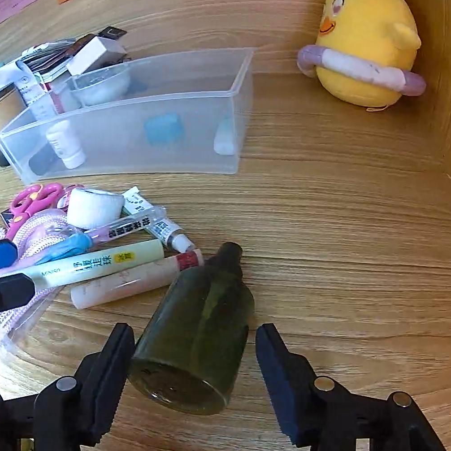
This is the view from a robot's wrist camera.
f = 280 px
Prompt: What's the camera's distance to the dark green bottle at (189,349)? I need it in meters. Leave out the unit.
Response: 0.095

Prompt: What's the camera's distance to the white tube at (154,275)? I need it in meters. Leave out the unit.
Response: 0.155

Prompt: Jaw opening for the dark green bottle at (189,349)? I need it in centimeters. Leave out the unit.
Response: 4.1

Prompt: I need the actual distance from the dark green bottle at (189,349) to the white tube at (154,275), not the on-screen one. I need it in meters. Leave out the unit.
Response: 0.068

